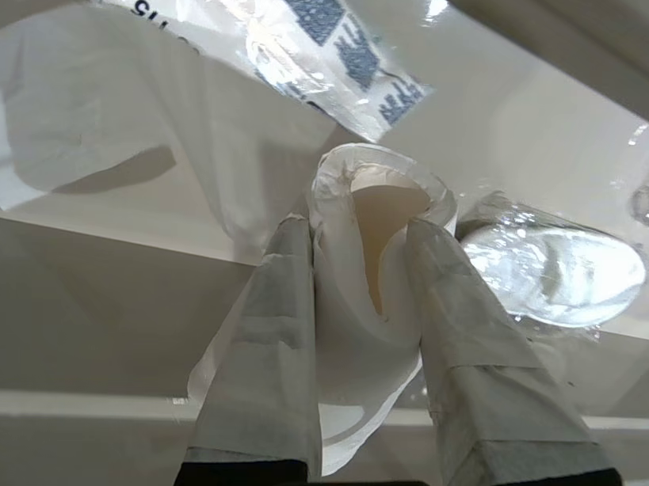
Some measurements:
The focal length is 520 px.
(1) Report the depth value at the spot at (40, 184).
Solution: 33.3 cm.
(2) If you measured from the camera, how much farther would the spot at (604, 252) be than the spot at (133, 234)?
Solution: 14.9 cm.
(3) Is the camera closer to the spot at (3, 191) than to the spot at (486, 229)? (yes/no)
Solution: Yes.
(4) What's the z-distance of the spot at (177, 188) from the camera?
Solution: 36.5 cm.
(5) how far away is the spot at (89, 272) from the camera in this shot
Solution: 32.9 cm.
